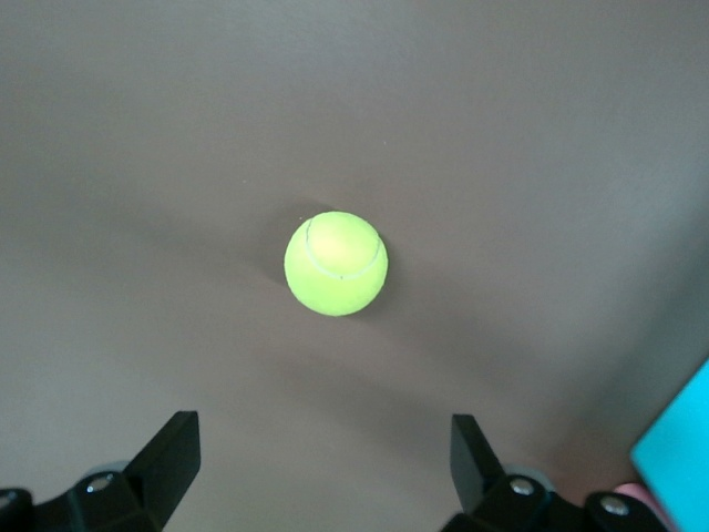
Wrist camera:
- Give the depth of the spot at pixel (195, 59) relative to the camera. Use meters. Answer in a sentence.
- Seen from the camera, the spot at pixel (195, 59) lies at a depth of 0.277 meters.
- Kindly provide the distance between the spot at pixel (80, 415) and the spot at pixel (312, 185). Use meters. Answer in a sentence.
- Measured point to point, the spot at pixel (80, 415) and the spot at pixel (312, 185) are 0.271 meters apart.
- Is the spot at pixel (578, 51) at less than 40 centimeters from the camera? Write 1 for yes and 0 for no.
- 1
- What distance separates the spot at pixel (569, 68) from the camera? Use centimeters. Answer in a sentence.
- The spot at pixel (569, 68) is at a depth of 27.3 centimeters.
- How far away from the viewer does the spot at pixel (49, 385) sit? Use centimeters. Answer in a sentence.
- The spot at pixel (49, 385) lies at roughly 34.3 centimeters from the camera.
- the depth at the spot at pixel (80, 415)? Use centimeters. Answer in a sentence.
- From the viewpoint of this photo, the spot at pixel (80, 415) is 35.0 centimeters away.
